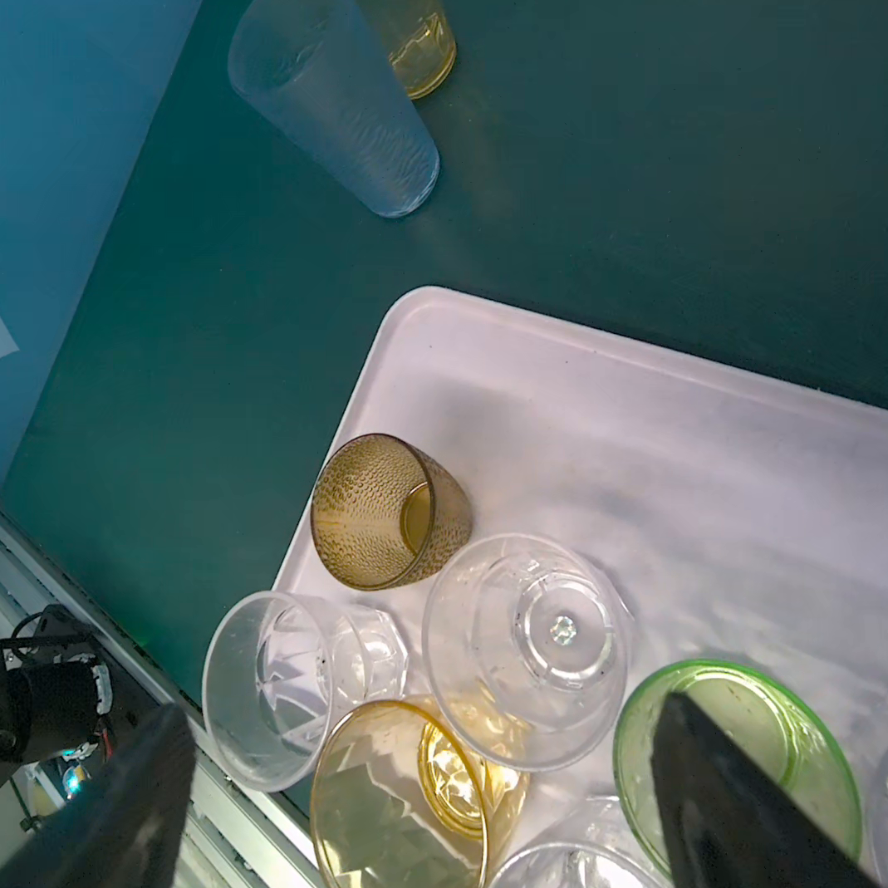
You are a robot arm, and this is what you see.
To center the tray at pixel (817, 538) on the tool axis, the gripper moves 0.19 meters to the right and 0.08 meters down.
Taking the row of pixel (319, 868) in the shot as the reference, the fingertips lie above it.
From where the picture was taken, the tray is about 0.26 meters away.
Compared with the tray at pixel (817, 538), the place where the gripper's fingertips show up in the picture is lower.
